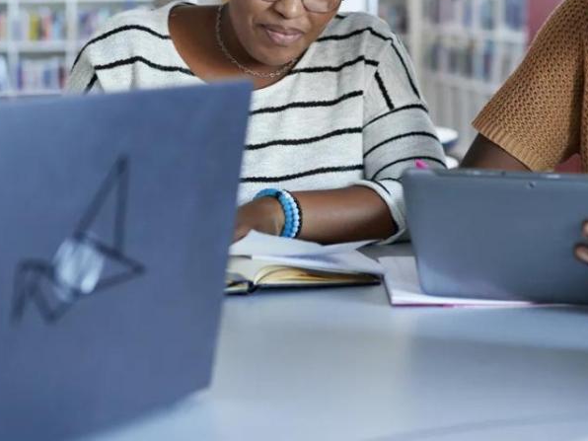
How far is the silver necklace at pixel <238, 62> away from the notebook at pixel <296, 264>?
About 0.59 m
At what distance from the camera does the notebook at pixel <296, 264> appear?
About 2.17 m
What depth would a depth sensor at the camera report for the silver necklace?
About 2.70 m
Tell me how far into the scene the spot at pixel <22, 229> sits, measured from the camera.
About 1.57 m
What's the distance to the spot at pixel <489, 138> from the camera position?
About 2.62 m
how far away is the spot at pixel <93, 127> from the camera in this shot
About 1.59 m
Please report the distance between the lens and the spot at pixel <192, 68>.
About 2.68 m
